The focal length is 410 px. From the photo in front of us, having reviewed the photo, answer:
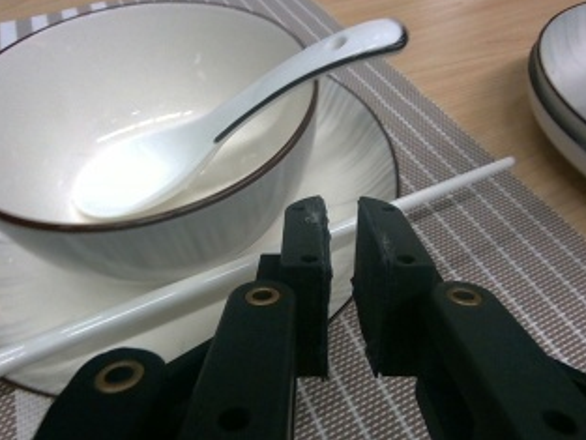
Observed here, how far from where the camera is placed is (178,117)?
6.99 inches

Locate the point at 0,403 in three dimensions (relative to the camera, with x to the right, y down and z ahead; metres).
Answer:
(-0.101, 0.063, 0.141)

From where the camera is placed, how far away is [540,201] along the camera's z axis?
189 millimetres

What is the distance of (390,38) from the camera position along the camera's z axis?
0.12 m

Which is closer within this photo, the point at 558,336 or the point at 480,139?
the point at 558,336

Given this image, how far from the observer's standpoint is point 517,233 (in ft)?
0.58

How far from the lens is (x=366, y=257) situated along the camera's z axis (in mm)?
87

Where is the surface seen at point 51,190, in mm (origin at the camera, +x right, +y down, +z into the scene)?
(-89, -11, 152)

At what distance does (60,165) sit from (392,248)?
13.8cm

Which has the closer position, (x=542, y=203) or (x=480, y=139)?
(x=542, y=203)

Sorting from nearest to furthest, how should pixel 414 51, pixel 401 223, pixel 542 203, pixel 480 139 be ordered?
pixel 401 223, pixel 542 203, pixel 480 139, pixel 414 51

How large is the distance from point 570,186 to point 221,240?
0.577ft

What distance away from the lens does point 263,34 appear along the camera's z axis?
0.15 m

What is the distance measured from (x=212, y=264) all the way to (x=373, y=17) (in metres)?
0.26

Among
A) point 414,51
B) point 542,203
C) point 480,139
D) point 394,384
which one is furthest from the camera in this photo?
point 414,51

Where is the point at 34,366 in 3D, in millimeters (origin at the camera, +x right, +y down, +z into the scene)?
(-78, 44, 124)

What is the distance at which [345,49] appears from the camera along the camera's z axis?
12.2 centimetres

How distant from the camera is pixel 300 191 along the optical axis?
0.620ft

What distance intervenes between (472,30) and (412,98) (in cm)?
10.1

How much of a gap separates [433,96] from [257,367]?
0.751 ft

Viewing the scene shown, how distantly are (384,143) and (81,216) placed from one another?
12.4cm

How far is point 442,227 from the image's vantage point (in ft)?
0.59

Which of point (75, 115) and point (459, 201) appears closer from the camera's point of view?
point (75, 115)
